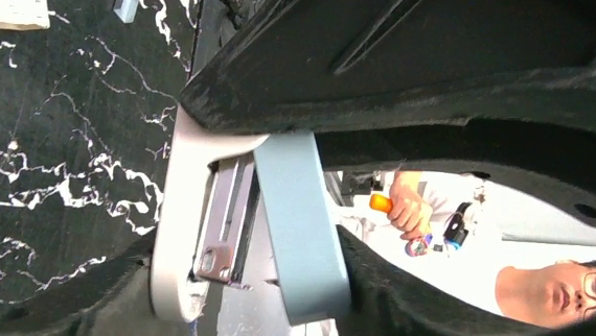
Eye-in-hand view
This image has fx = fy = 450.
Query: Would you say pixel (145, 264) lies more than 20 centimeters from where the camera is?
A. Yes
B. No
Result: B
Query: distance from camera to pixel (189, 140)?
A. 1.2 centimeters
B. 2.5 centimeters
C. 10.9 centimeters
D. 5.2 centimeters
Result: C
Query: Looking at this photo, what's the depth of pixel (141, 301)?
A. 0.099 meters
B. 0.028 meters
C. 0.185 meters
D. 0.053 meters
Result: A
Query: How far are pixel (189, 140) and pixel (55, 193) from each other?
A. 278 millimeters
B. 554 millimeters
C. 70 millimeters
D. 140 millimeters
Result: D
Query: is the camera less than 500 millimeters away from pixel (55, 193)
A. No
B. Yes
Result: B
